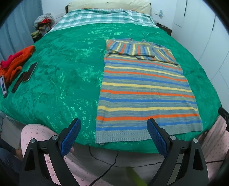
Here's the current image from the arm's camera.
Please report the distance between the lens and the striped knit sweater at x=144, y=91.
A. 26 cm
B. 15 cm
A

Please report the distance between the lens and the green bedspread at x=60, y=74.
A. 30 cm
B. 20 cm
A

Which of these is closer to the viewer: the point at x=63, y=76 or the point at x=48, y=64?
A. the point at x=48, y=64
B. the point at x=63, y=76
B

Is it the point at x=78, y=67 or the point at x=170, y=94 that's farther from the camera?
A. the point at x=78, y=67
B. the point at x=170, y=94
A

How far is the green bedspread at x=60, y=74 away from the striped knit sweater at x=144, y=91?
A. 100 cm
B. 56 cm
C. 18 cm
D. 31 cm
D

